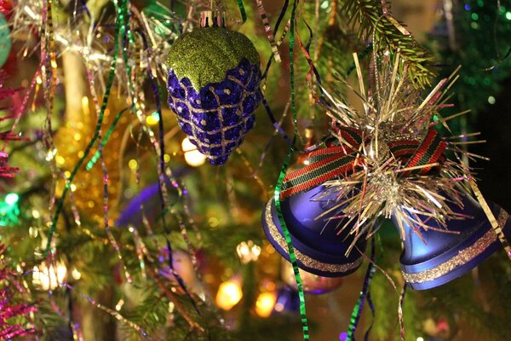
the striped ribbon bow actual length: 0.08 m.
the gold tinsel burst depth estimate: 0.42 m.
approx. length of the christmas ornament at (215, 87): 0.07 m.
true distance the christmas ornament at (215, 87) to the gold tinsel burst at (382, 165): 0.09 m.
